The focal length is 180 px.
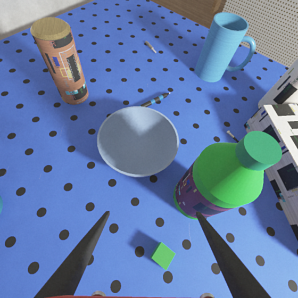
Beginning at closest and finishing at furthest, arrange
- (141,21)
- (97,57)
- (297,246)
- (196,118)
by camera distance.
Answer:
1. (297,246)
2. (196,118)
3. (97,57)
4. (141,21)

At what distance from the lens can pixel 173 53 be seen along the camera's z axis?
18.21 inches

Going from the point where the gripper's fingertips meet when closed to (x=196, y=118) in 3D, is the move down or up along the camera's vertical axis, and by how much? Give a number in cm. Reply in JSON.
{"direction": "up", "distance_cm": 11.7}

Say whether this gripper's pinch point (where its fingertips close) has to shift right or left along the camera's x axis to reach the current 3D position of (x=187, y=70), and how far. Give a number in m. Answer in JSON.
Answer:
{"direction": "right", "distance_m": 0.092}

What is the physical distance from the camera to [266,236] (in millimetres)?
269

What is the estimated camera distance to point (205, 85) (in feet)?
1.367

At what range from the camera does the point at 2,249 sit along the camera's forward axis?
0.230 metres

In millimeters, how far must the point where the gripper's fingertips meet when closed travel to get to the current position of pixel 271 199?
254

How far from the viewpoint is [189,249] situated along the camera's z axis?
9.87 inches

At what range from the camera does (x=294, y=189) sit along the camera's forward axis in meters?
0.268

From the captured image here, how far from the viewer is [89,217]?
0.259 meters

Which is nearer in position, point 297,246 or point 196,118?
point 297,246

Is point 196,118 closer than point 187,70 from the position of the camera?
Yes

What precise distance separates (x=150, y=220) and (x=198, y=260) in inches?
3.29

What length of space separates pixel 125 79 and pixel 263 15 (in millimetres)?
1355

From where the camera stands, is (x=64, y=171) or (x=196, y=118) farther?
(x=196, y=118)

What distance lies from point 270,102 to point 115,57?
1.188 feet

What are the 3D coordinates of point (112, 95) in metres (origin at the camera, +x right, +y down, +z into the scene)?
(-0.077, -0.115, 0.375)

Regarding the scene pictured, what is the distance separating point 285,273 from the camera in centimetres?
24.8

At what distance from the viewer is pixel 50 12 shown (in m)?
0.539

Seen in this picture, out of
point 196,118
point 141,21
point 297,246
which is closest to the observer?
point 297,246

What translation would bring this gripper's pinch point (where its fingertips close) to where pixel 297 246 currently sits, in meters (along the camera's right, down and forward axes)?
(0.221, 0.092, 0.118)

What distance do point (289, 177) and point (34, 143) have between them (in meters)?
0.421

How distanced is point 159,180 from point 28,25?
59.3 centimetres

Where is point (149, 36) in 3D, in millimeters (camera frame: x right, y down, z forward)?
(1, -314, 490)

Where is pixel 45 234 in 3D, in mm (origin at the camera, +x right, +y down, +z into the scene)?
(-142, 118, 243)

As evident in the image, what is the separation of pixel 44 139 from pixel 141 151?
0.172 m
